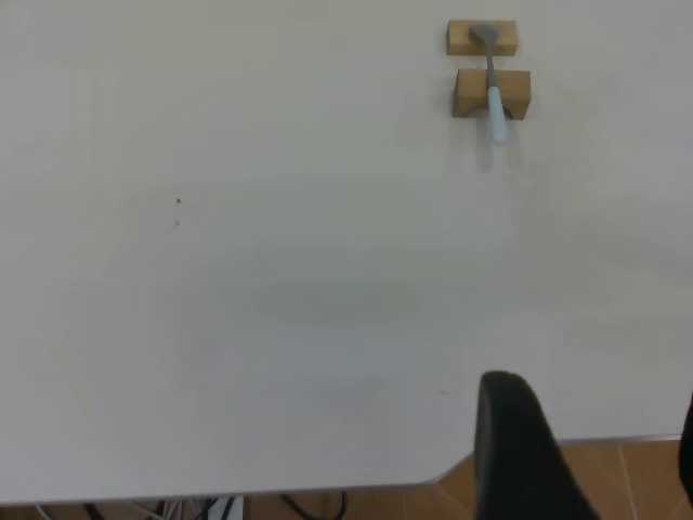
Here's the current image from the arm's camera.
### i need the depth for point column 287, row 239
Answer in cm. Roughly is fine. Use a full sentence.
The z-distance from the camera to point column 287, row 239 is 54 centimeters.

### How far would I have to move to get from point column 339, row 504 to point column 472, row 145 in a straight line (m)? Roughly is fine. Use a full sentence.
The distance separating point column 339, row 504 and point column 472, row 145 is roughly 1.07 meters.

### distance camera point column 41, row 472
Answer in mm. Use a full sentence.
Point column 41, row 472 sits 456 millimeters from the camera.

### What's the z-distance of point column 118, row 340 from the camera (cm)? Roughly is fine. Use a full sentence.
The distance from the camera to point column 118, row 340 is 50 centimeters.

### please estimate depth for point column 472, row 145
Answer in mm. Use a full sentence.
Measured from the camera, point column 472, row 145 is 581 millimeters away.

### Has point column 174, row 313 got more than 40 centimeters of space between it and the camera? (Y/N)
Y

